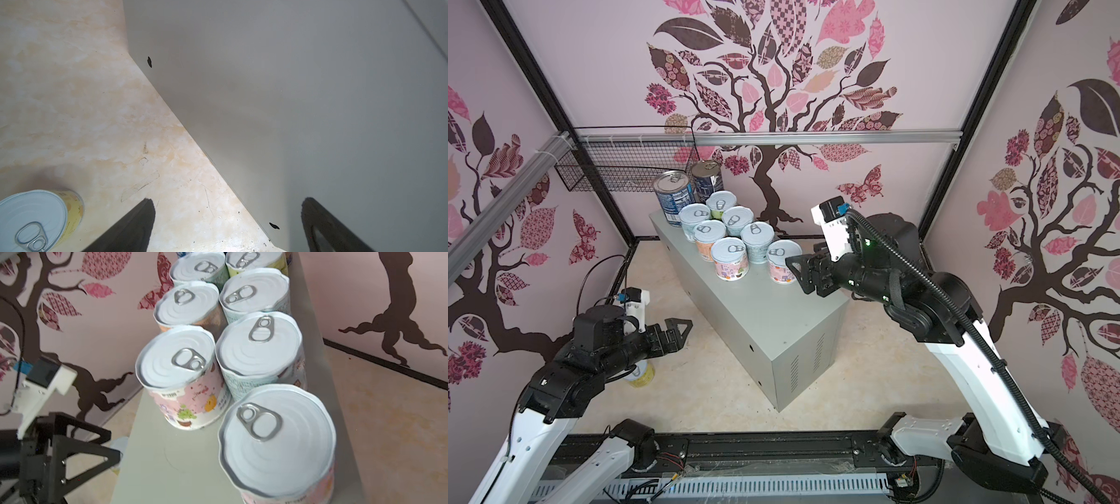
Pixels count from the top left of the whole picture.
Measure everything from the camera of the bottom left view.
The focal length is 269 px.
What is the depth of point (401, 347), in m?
0.674
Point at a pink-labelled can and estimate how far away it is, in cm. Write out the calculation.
Location: (280, 456)
Edges: (218, 456), (335, 456)
Size in pixels = 335 - 218 = 117 px
Physical size ≈ 6.9 cm
Distance from the camera = focal length * physical size / size in pixels = 269 * 6.9 / 117 = 15.9 cm
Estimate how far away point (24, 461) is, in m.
0.301
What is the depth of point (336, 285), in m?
0.686
